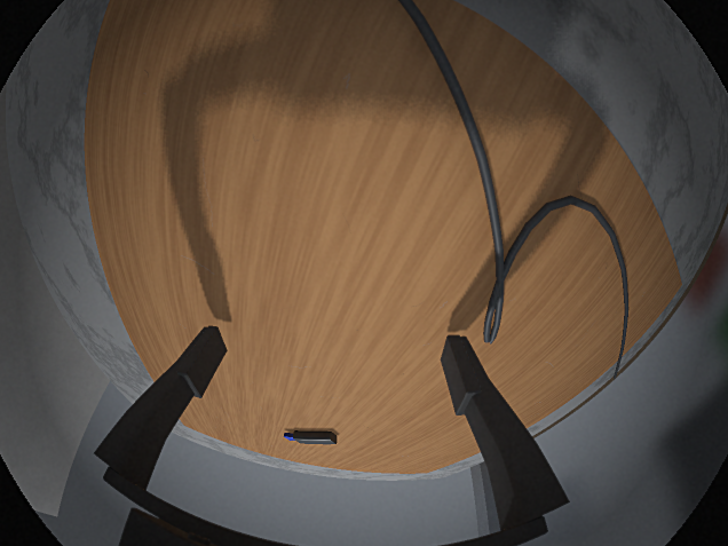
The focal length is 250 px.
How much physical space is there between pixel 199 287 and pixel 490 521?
214.5cm

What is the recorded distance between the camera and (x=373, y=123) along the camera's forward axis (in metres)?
0.062

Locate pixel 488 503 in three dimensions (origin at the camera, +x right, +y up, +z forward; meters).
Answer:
(0.880, -1.629, 1.100)

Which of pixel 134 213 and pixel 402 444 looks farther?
pixel 402 444

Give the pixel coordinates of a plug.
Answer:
(311, 437)

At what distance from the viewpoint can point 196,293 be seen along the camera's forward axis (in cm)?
10.2

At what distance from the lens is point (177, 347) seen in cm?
13.1

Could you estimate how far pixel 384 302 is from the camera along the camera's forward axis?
0.101 m

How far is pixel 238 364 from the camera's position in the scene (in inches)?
5.30

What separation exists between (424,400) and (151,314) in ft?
0.603

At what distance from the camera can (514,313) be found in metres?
0.104

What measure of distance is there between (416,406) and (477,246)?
128 millimetres

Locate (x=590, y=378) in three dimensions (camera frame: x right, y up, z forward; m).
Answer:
(0.216, -0.100, 0.157)

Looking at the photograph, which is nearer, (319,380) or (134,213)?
(134,213)

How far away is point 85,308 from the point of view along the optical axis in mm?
123

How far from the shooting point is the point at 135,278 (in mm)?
98

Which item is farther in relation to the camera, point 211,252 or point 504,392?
point 504,392

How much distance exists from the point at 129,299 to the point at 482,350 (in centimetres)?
21.0
